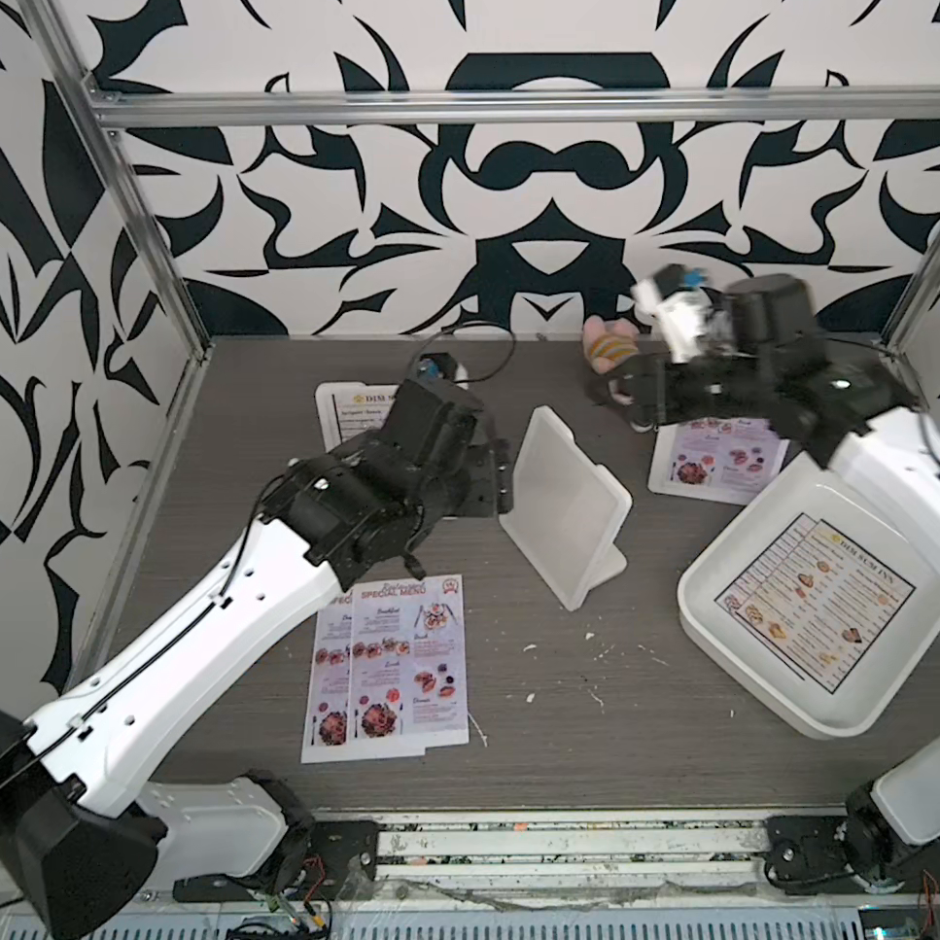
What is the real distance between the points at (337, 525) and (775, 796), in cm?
61.4
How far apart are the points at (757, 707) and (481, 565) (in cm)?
37.2
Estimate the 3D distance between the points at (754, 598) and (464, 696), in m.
0.382
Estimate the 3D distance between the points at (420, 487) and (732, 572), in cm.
56.1
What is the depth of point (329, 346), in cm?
125.6
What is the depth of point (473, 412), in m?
0.547
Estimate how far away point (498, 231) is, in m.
1.121
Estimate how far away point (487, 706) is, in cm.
85.6
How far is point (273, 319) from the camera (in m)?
1.243
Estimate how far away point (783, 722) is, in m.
0.830
